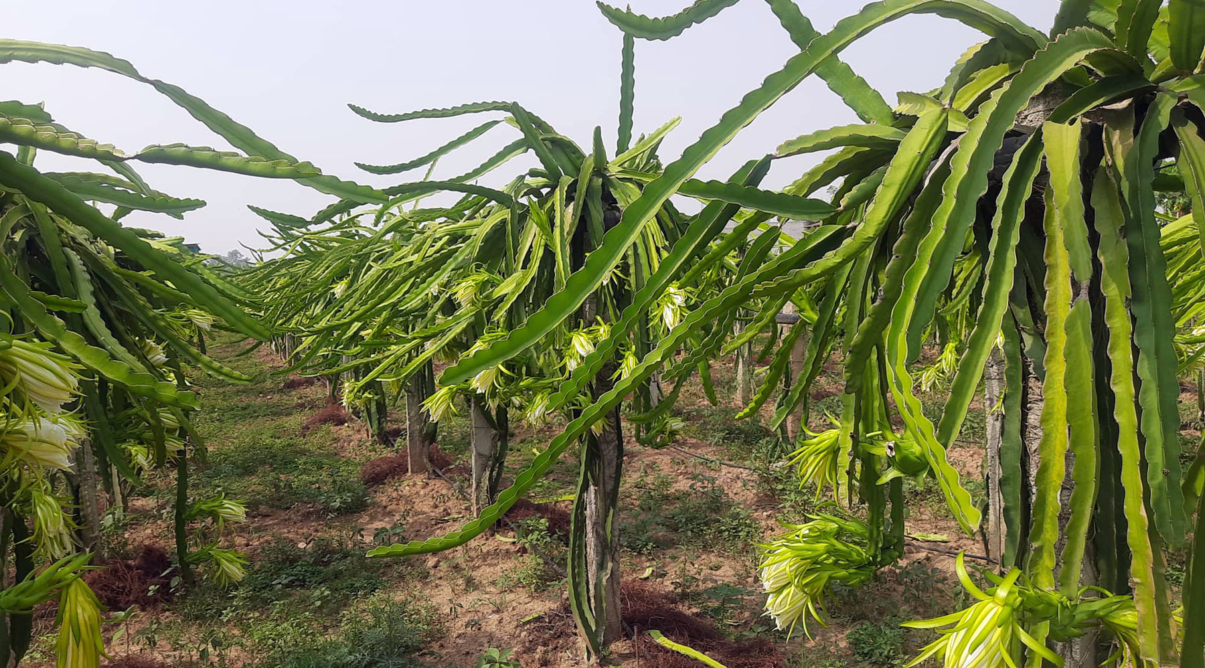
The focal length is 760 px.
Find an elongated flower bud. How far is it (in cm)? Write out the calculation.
Position in the image: (78, 627)
Opposite edges: (77, 577), (79, 667)
Size in the image = sqrt((79 - 77)**2 + (667 - 577)**2) = 90 px
True size ~ 20.0 cm
Depth = focal length * true size / size in the image = 760 * 20.0 / 90 = 168.9 cm
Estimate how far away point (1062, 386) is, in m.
1.35
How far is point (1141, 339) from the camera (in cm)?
133.6
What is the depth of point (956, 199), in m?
1.38
